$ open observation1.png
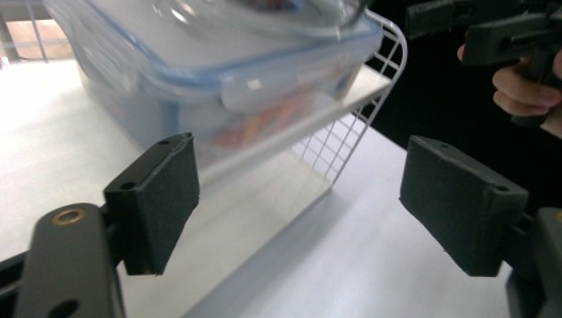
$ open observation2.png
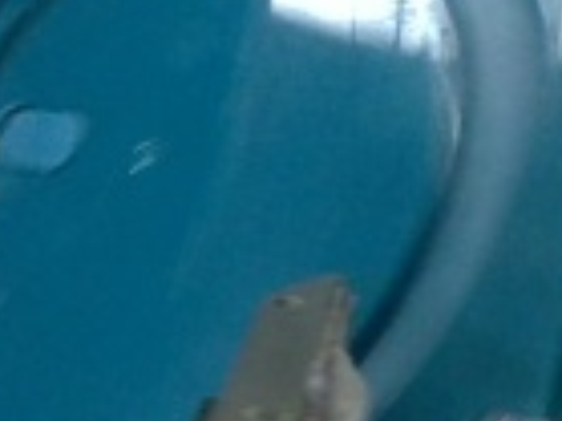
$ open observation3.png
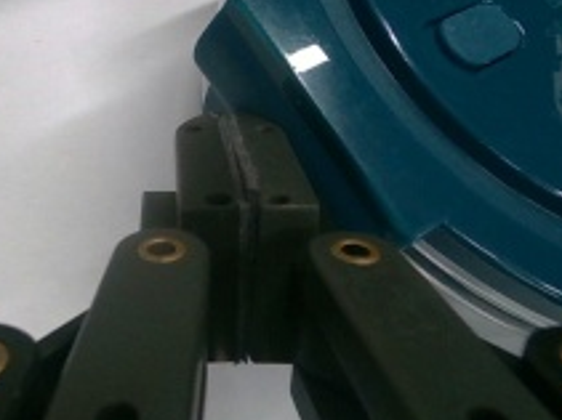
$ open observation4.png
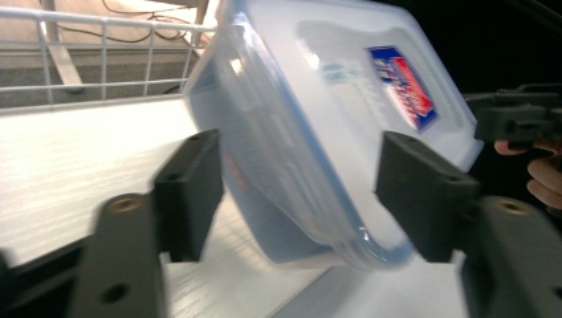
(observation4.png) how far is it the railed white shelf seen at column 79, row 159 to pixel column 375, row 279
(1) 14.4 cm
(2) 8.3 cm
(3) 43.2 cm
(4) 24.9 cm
3
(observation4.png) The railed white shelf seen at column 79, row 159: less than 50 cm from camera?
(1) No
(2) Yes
2
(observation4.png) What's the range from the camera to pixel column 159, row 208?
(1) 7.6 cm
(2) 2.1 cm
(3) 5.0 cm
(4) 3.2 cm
1
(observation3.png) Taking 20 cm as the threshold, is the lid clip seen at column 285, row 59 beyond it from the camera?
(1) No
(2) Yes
1
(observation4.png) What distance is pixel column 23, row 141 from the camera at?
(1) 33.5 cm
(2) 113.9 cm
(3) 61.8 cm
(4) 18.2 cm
1
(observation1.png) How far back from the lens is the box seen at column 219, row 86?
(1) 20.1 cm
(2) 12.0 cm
2
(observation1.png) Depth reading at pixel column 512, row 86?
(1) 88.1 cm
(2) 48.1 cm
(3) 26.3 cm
3
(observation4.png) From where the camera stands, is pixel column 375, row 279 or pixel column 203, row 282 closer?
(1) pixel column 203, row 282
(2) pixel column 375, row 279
1
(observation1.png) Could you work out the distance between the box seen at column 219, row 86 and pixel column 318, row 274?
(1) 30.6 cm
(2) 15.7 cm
1
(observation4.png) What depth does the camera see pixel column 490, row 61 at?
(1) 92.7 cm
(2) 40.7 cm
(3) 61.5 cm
1
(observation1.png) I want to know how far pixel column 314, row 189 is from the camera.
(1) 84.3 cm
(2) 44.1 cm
2
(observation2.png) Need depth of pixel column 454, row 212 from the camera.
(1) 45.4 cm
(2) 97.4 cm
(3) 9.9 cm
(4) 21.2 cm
3
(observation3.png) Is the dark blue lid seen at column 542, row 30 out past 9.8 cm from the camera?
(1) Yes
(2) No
1
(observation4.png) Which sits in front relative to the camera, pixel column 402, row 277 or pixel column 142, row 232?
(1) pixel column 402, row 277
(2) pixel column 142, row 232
2
